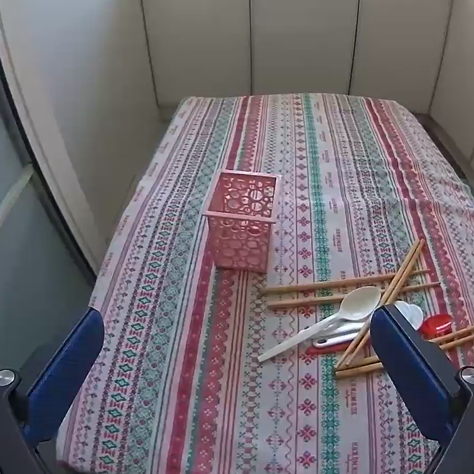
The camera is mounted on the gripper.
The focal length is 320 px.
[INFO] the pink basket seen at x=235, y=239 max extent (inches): 4.7
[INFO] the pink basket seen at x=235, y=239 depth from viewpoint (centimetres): 36.2
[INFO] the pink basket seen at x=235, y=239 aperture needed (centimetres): 7.0
